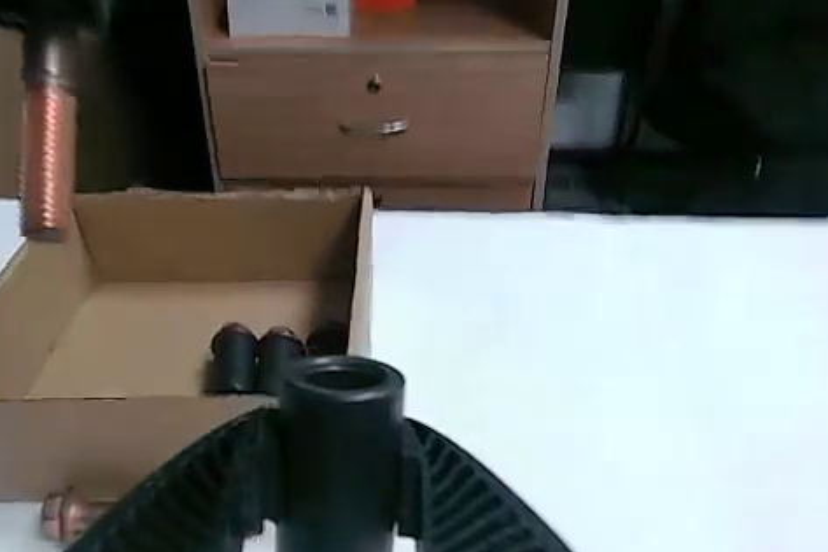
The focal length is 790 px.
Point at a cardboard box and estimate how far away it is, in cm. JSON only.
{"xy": [67, 382], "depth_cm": 32.6}
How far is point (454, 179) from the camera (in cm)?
100.5
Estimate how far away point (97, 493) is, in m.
0.280
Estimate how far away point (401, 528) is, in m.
0.127
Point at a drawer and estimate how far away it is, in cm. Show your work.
Position in the image: (403, 114)
Endpoints: (212, 116), (540, 116)
Span in the image = 540 - 212 = 328 px
Real span ≈ 39.7 cm
Depth = focal length × real span / span in the image = 790 × 39.7 / 328 = 95.6 cm
